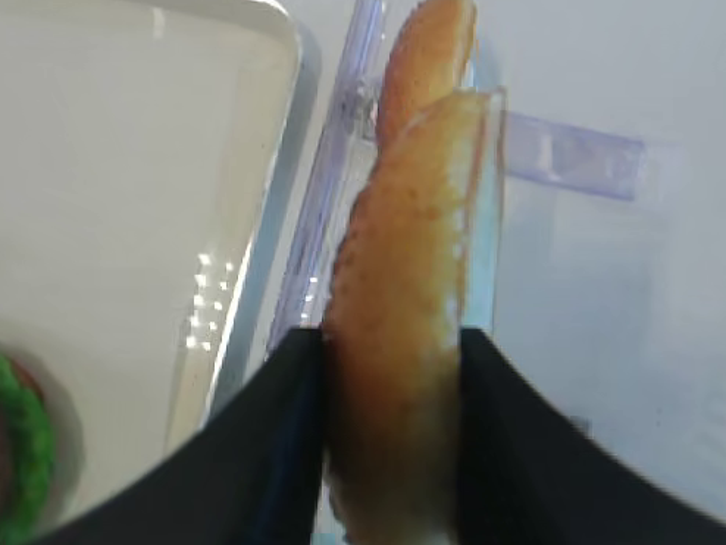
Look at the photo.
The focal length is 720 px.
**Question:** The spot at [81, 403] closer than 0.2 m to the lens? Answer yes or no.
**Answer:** no

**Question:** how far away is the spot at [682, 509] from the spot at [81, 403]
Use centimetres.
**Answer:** 35.2 cm

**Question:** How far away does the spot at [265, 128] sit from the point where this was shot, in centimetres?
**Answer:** 37.5 cm

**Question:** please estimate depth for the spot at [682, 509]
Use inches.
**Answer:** 2.7 in

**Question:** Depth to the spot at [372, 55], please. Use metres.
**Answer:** 0.374 m

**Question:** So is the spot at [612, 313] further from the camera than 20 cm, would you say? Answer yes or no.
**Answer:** yes

